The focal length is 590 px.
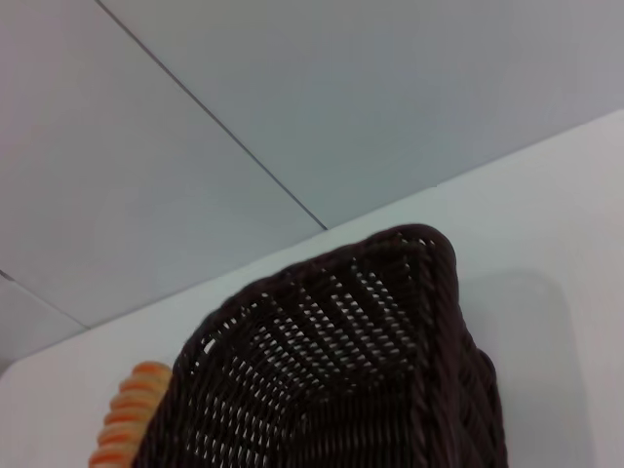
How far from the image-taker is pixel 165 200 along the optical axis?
543mm

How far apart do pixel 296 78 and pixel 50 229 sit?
0.328 meters

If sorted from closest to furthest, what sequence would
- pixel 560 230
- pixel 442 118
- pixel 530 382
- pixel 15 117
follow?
pixel 530 382 → pixel 560 230 → pixel 442 118 → pixel 15 117

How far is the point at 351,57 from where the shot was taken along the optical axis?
0.406 m

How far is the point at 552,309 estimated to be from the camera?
33.8 cm

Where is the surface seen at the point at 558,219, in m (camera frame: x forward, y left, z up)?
(0.377, -0.152, 0.010)

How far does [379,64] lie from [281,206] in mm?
168

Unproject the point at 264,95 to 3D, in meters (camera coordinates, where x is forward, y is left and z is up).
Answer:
(0.441, 0.040, 0.105)

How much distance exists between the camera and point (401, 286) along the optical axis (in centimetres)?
31.6

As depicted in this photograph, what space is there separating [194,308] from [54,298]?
0.205 metres

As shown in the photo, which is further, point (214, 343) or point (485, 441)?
point (214, 343)

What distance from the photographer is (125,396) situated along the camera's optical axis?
495mm

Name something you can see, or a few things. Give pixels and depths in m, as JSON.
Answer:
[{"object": "long bread", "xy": [132, 414], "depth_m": 0.475}, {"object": "black basket", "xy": [361, 370], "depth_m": 0.363}]

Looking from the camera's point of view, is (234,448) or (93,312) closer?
(234,448)

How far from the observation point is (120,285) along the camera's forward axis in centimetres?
66.0

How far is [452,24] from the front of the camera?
1.233 feet

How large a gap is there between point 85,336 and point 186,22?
47.7 cm

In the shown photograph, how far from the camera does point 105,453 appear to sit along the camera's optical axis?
45.6cm
